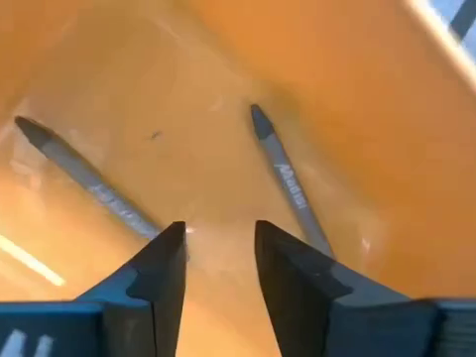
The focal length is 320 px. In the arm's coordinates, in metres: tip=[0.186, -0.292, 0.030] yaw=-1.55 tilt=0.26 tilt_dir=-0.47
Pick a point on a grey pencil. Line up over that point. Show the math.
Grey pencil: at (264, 130)
Going straight down, the gripper lands at: (205, 207)
Error right in the image ~ 0.025 m
Error up in the image ~ 0.035 m
Image right, in the arm's axes = (cos(yaw), sin(yaw)) = (cos(-1.55), sin(-1.55)) = (0.021, -1.000)
Image up, in the arm's axes = (-sin(yaw), cos(yaw)) = (1.000, 0.021)
Move = error right * image right + error up * image up = 0.025 * (0.021, -1.000) + 0.035 * (1.000, 0.021) = (0.036, -0.024) m
New position = tip + move = (0.186, -0.292) + (0.036, -0.024) = (0.222, -0.316) m
Length of the move = sqrt(0.036**2 + (-0.024)**2) = 0.043 m
Lined up before the move (within 0.02 m)? 0.043 >= 0.02, so no
